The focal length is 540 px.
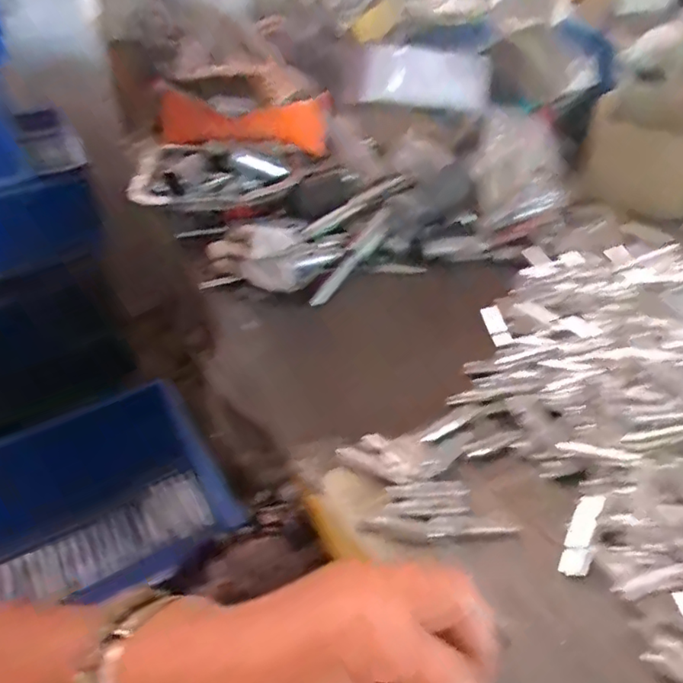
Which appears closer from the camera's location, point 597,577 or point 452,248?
point 597,577

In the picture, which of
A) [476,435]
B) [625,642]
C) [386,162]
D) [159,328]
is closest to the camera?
[625,642]

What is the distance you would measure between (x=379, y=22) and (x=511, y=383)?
20.39 inches

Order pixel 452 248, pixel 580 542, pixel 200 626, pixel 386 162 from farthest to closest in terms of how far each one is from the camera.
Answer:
1. pixel 386 162
2. pixel 452 248
3. pixel 580 542
4. pixel 200 626

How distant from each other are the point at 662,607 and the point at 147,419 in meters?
0.694

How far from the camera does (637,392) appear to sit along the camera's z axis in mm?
369

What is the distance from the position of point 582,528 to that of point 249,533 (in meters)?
0.254

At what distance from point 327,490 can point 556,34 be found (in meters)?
0.614

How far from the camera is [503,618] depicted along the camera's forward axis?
30.9 centimetres

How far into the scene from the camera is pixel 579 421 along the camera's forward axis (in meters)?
0.383

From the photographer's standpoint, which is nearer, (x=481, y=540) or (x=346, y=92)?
(x=481, y=540)

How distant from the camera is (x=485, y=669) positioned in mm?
254

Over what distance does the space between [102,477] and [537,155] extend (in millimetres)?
753

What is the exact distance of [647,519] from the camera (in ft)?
1.066

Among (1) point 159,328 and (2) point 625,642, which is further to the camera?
(1) point 159,328

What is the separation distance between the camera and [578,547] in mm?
332

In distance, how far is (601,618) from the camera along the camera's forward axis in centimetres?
30.9

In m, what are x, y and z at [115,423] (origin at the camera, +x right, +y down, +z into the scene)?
(-0.323, 0.117, 0.774)

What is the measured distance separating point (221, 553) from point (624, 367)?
13.55 inches

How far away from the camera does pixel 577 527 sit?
338mm

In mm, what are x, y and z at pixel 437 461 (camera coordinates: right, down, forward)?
(67, 84, 380)

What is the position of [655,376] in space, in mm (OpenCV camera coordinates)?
(214, 24, 368)

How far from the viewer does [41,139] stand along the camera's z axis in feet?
2.671
